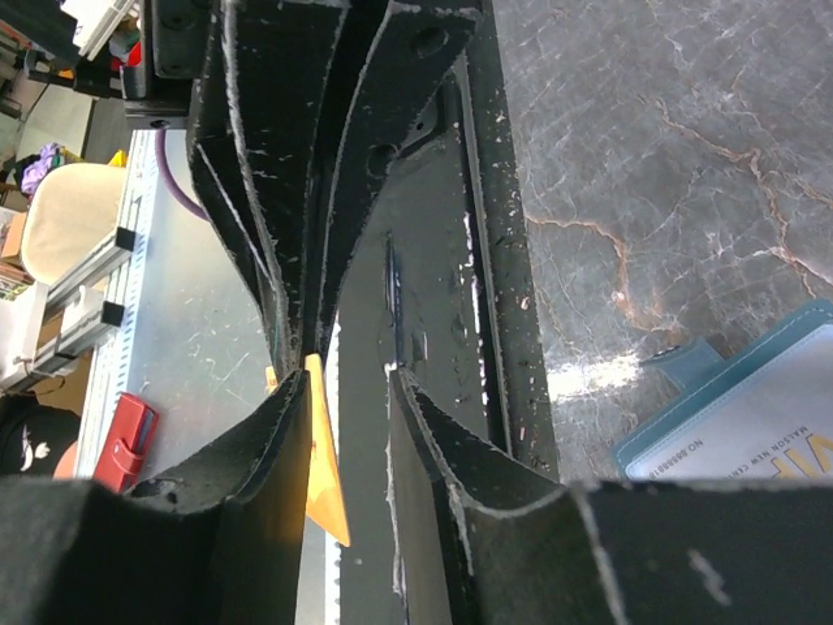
Prompt: Tell me the sideways distance I'd have to cover to line up with the pale VIP card. Roughly is fine. Reply in plain English.
Response: Estimate: 166 millimetres to the right.

Prompt: How far does the hand need to go straight ahead to be even with the pale VIP card? Roughly is fine. Reply in plain English.
Response: About 16 millimetres along the axis.

